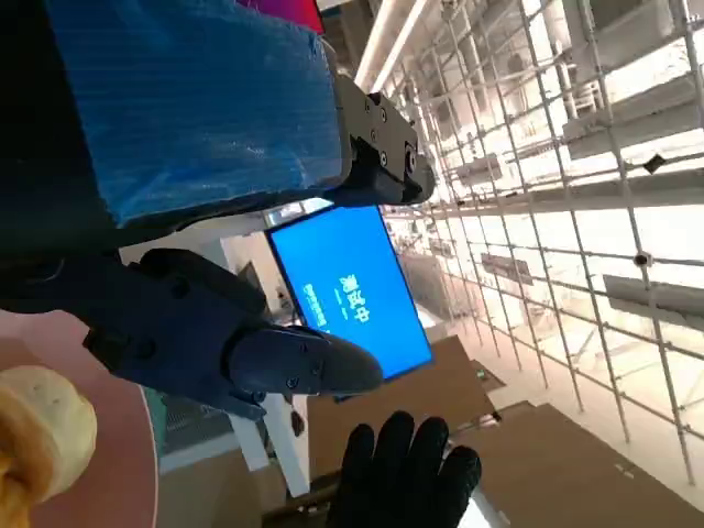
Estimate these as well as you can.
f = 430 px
(1) Tell me which of the point at (242, 271) and the point at (20, 472) sits nearer to the lens.
Solution: the point at (20, 472)
(2) Tell me which of the point at (86, 388) and the point at (34, 462) sits nearer to the lens.
Solution: the point at (34, 462)
(3) Work out how far the point at (336, 253) is from the camera's viewpoint. Answer in cm.
Solution: 123.1cm
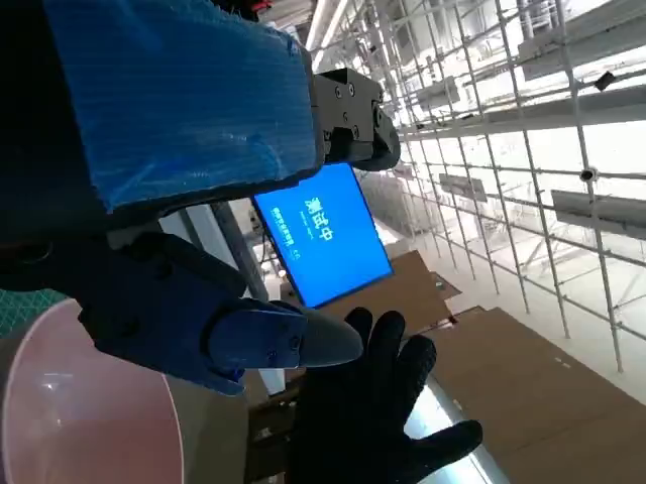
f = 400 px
(4) Tell me which of the point at (86, 342) and the point at (309, 262) sits nearer to the lens.
Solution: the point at (86, 342)
(5) Work out how far the point at (261, 209) is from the camera's viewpoint. Answer in cm.
Solution: 119.4cm
